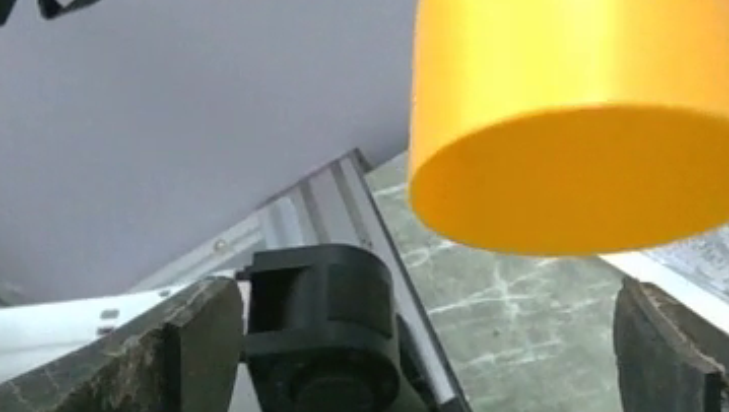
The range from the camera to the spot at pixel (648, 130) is 17.1 cm.
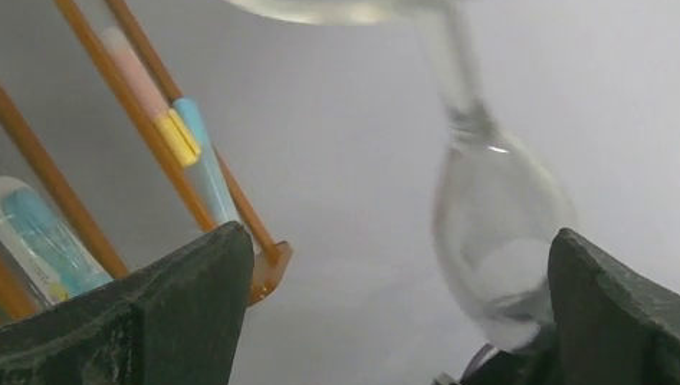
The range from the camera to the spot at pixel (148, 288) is 10.9 cm.
